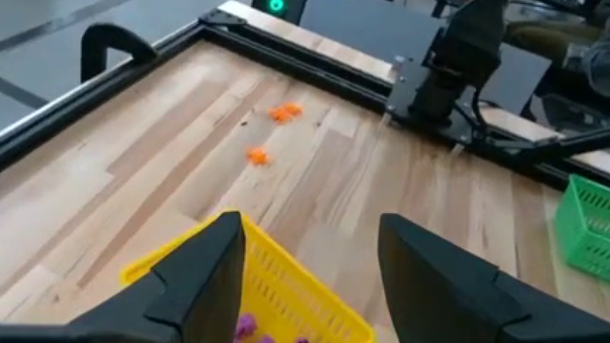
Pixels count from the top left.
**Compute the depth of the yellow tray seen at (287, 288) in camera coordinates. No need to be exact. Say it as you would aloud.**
Thirty-six centimetres.

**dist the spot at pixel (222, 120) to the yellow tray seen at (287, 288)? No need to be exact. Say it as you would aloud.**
Twenty-seven centimetres.

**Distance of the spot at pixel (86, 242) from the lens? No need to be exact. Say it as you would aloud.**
Thirty-eight centimetres.

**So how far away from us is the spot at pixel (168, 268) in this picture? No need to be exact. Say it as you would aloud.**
Seven centimetres.

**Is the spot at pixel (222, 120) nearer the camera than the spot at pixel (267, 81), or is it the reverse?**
The spot at pixel (222, 120).

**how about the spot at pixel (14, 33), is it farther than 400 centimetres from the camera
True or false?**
False.

